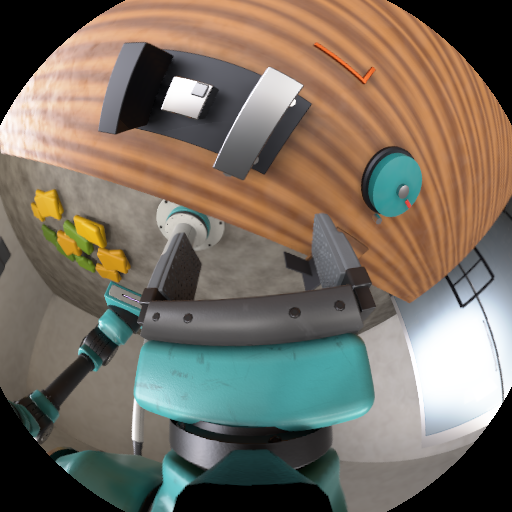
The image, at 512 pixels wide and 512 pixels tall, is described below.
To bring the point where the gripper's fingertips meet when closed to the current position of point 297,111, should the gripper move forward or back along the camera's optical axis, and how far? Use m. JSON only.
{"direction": "forward", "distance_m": 0.049}

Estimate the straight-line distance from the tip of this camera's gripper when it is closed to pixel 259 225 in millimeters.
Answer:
229

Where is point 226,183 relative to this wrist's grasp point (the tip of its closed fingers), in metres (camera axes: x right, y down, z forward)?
(-0.048, -0.117, 0.153)

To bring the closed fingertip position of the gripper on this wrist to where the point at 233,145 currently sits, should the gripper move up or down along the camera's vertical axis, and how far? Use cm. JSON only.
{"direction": "up", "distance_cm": 10.4}

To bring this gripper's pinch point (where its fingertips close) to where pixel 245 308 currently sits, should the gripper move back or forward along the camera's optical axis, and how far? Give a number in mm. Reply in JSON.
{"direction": "back", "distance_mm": 66}

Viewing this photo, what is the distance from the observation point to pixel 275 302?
65 mm

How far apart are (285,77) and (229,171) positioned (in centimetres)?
12.2

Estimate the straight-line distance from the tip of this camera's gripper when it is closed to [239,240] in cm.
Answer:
127.2

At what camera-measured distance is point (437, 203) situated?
0.28m

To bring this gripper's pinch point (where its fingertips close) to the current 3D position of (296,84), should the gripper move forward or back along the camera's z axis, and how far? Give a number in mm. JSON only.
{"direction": "back", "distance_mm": 27}

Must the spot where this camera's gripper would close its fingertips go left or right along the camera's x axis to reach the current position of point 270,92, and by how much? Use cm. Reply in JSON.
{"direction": "right", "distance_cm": 1.8}

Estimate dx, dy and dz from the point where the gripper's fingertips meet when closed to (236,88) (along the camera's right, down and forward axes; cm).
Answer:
(-2.2, -21.5, 2.4)

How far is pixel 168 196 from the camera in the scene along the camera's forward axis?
294mm

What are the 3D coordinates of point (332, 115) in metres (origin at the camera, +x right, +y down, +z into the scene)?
(0.120, -0.220, 0.190)

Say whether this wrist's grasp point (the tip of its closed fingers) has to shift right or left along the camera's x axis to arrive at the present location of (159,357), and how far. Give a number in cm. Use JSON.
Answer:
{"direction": "left", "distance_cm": 3.4}

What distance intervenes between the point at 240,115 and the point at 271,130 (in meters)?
0.04

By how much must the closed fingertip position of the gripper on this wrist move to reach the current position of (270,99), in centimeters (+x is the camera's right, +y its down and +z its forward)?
(1.8, -14.0, -1.3)

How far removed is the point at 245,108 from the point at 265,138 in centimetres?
3.9

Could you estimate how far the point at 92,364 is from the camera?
335mm

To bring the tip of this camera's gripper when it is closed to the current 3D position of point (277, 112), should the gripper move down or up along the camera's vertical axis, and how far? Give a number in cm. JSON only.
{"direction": "up", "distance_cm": 13.0}
